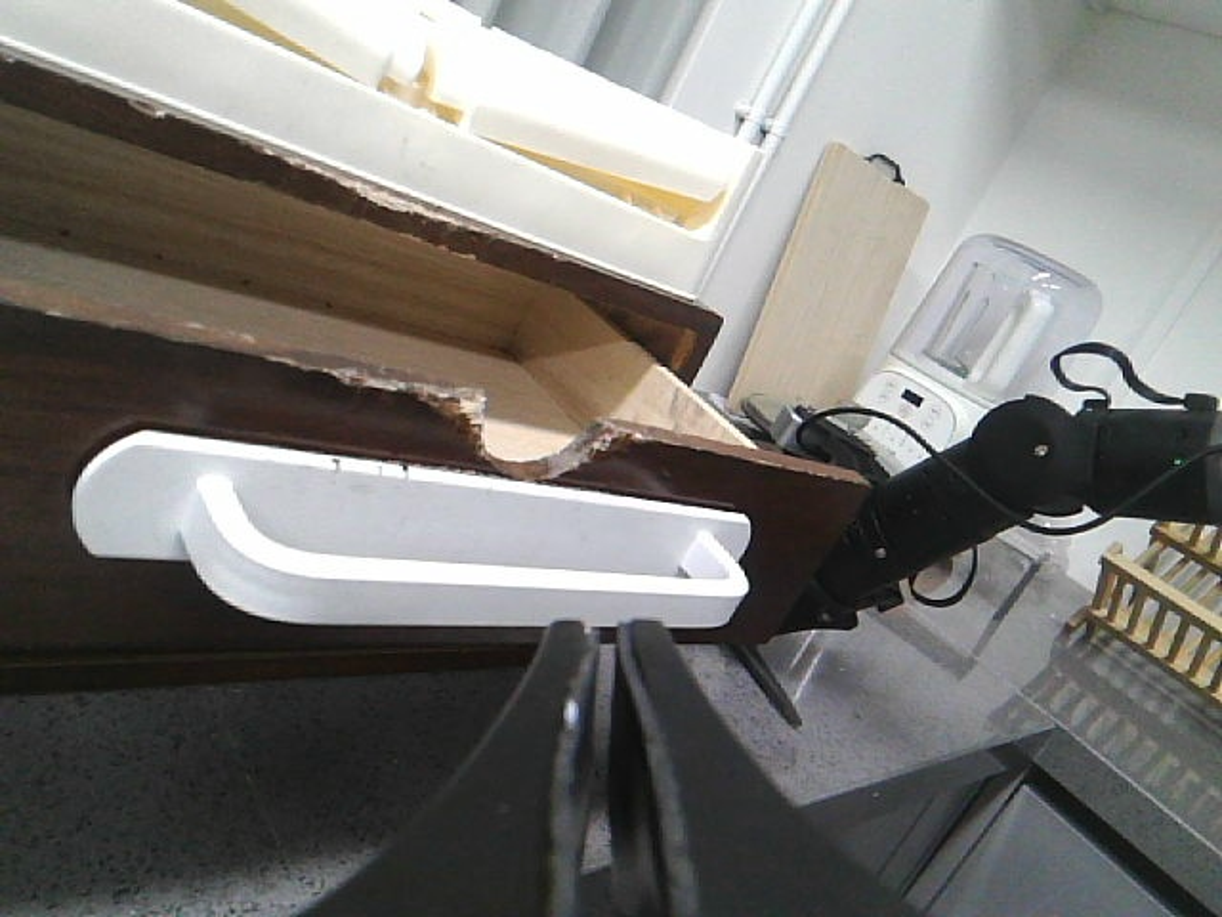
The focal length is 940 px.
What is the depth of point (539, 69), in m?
0.350
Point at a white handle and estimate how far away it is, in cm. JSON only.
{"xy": [172, 486], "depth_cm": 19.5}
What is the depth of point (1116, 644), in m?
1.114
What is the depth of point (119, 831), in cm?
30.6
